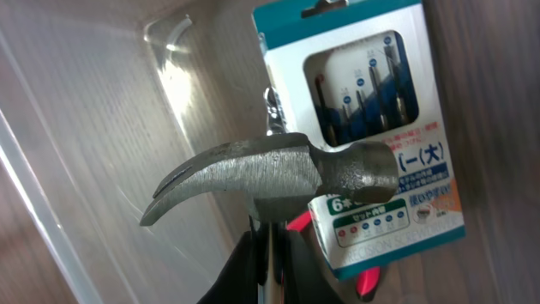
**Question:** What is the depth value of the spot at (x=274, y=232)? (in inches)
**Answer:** 3.4 in

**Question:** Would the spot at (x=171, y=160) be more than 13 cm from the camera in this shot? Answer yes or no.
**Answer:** yes

